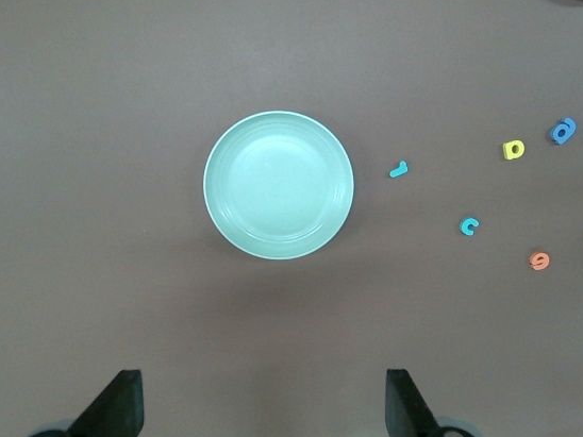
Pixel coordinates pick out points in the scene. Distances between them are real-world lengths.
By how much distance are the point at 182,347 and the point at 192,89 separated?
0.370 meters

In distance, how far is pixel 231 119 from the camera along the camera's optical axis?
1.798ft

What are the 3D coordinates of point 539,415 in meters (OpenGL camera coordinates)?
(0.400, -0.317, -0.655)

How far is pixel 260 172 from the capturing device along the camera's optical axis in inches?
21.92

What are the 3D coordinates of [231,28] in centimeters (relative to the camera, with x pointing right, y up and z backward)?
(-7.7, 24.2, -52.4)

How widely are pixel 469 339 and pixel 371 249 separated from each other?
0.214 m

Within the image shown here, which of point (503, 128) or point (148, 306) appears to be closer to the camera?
point (503, 128)

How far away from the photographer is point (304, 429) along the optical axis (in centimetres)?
64.9

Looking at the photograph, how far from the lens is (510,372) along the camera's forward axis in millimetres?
638

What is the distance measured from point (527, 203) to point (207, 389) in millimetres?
546

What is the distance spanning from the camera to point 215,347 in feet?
2.019

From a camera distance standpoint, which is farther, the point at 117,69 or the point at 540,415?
the point at 540,415

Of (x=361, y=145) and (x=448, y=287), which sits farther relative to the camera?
(x=448, y=287)

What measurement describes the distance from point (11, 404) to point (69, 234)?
0.296 meters

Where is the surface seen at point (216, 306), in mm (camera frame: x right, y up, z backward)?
(-110, -129, -602)

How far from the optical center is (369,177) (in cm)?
56.9

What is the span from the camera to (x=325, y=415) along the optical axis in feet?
2.115

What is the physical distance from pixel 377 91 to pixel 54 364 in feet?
2.013

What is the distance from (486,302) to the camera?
2.007ft

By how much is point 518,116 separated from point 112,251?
592 mm

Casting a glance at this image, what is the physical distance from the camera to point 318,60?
1.756 ft
